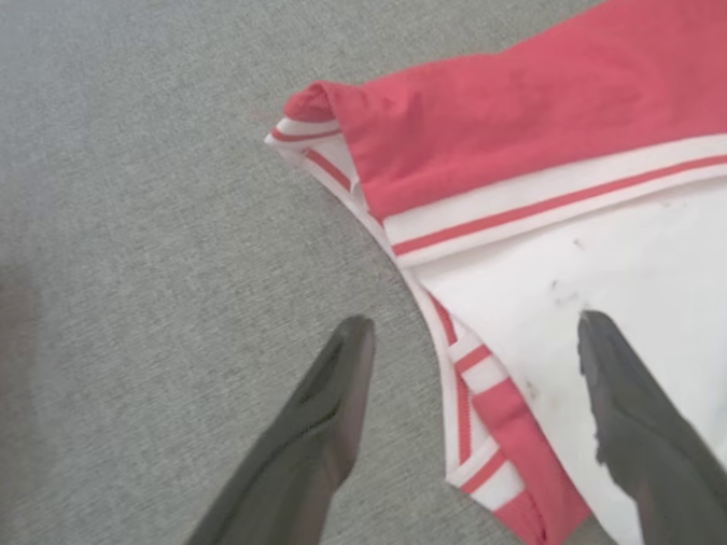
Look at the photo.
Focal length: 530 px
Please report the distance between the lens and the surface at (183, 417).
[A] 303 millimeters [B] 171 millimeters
[B]
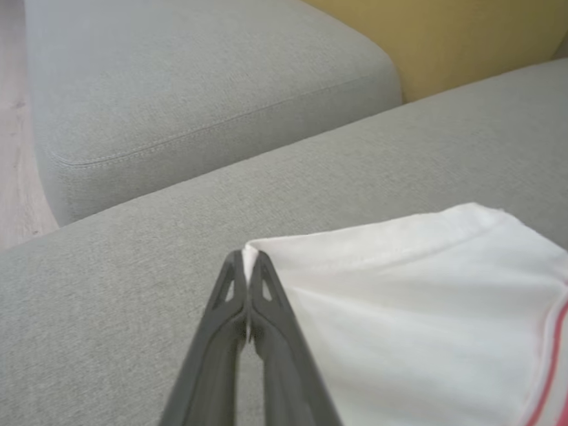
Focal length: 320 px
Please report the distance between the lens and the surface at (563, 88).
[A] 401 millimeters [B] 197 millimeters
[A]
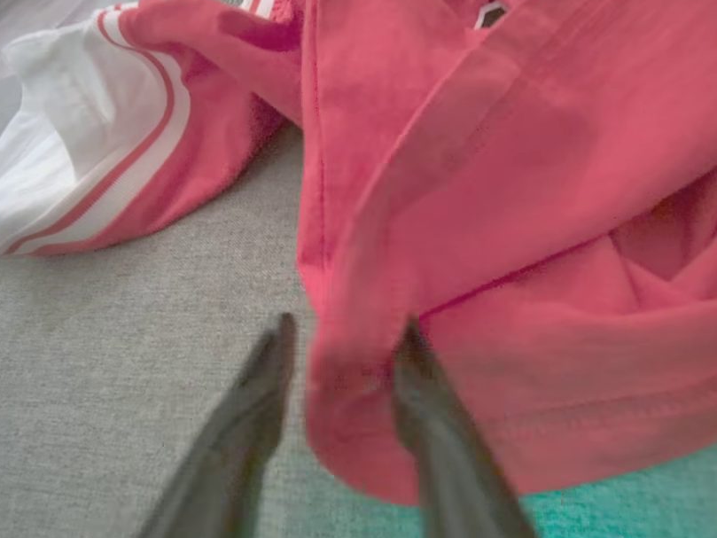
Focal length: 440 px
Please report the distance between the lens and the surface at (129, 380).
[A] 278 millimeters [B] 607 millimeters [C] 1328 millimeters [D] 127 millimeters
[D]
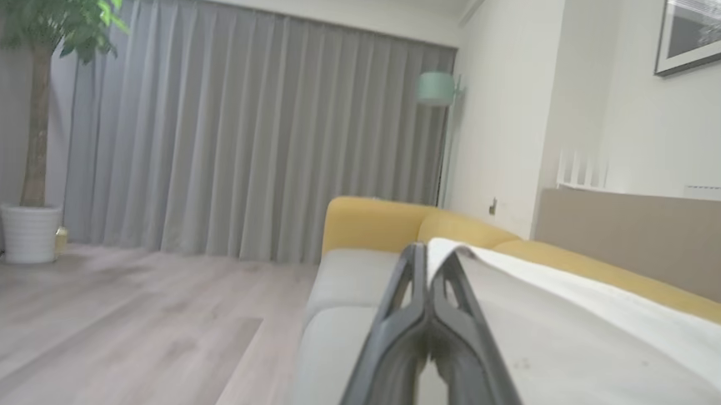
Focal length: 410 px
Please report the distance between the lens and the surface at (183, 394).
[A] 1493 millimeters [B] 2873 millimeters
[A]
